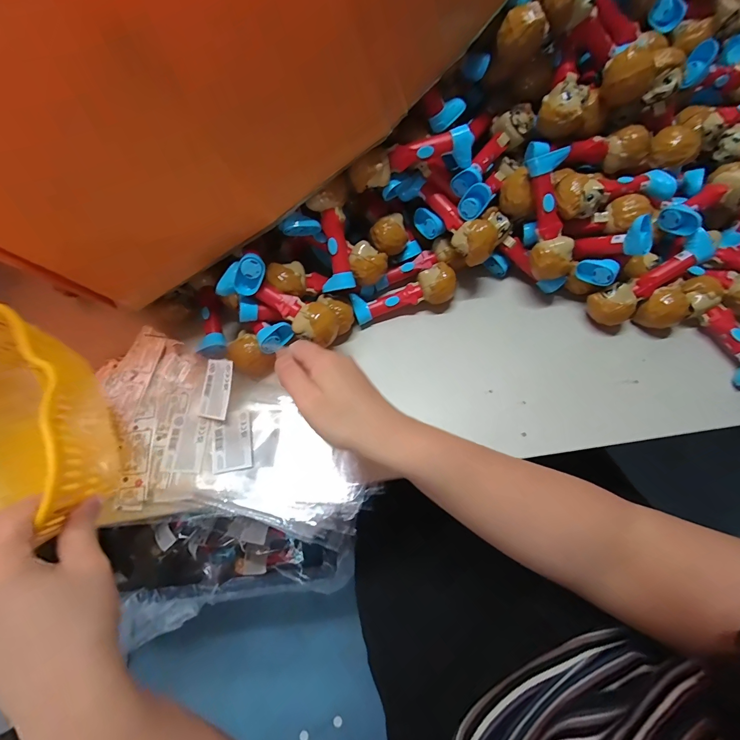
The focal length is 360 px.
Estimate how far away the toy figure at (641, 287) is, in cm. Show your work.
Endpoints: (591, 318), (715, 243)
Physical size ~ 15.6 cm
Size in the image = sqrt((715 - 591)**2 + (318 - 243)**2) = 145 px
Depth = focal length * physical size / size in the image = 360 * 15.6 / 145 = 38.7 cm
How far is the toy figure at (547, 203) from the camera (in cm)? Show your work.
Endpoints: (547, 143), (549, 280)
Physical size ~ 14.5 cm
Size in the image = sqrt((549 - 547)**2 + (280 - 143)**2) = 137 px
Depth = focal length * physical size / size in the image = 360 * 14.5 / 137 = 38.1 cm
